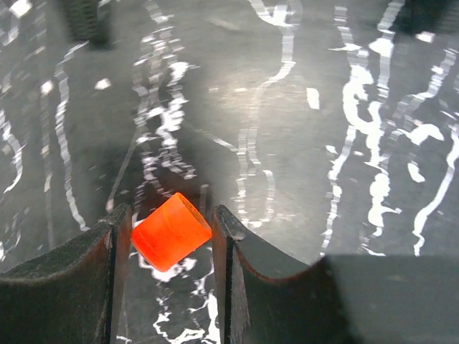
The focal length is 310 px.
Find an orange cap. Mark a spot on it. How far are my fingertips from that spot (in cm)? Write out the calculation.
Where the fingertips would meet: at (171, 212), depth ≈ 14.9 cm
Orange cap: at (173, 232), depth ≈ 14.1 cm
Forward = object depth - fingertip depth = 14.1 - 14.9 = -0.8 cm
Right of the fingertips ≈ 0.1 cm
Down from the fingertips ≈ 0.8 cm
Straight-line distance = sqrt(forward^2 + right^2 + down^2) = sqrt((-0.8)^2 + 0.1^2 + 0.8^2) = 1.1 cm
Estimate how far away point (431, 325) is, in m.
0.030
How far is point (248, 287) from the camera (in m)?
0.073
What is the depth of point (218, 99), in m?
0.151
